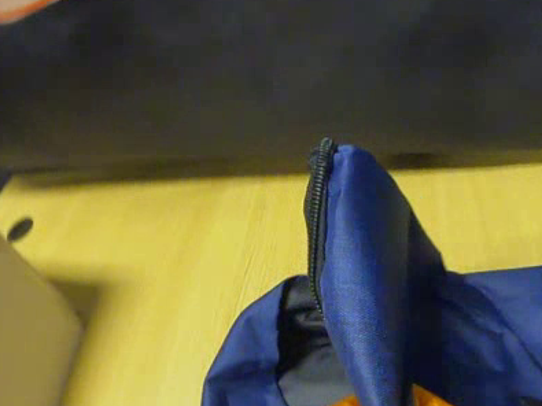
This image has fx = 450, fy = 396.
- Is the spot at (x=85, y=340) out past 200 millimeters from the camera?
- yes
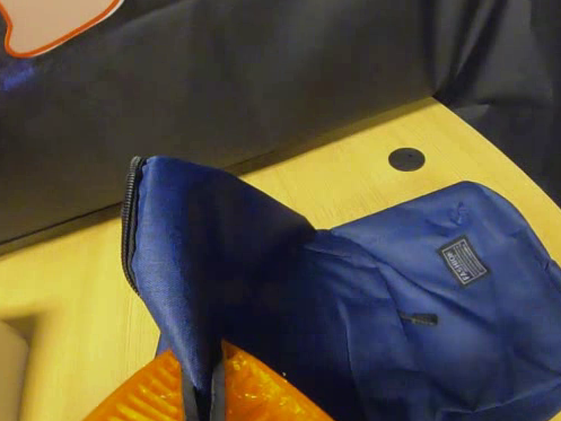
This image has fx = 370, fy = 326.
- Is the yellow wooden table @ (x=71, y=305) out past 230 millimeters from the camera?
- yes
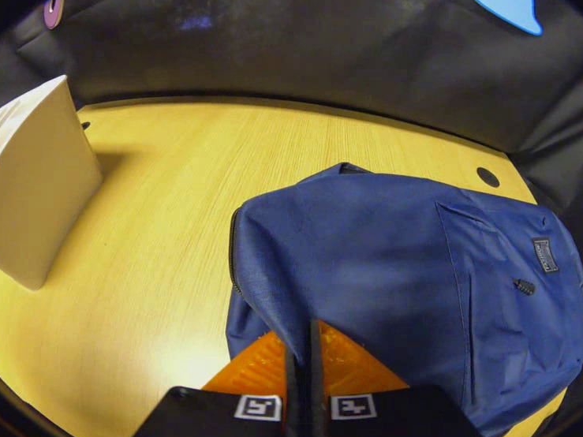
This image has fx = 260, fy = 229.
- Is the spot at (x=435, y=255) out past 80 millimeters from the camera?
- yes
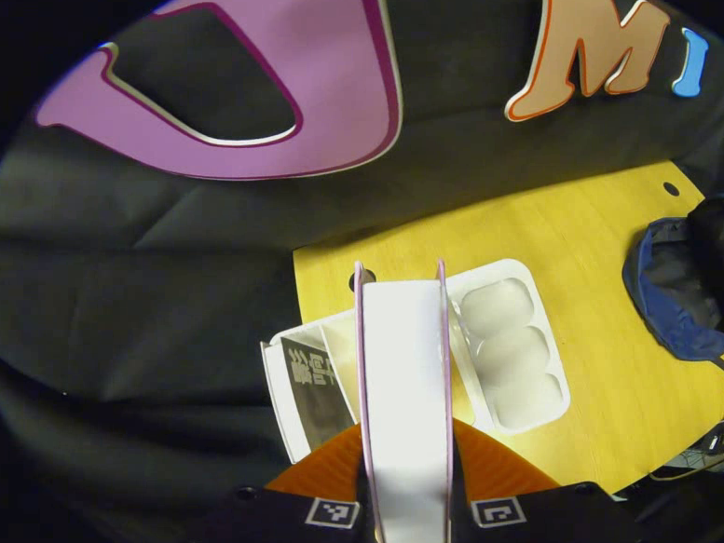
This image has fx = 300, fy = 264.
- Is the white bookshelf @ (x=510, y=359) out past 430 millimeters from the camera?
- no
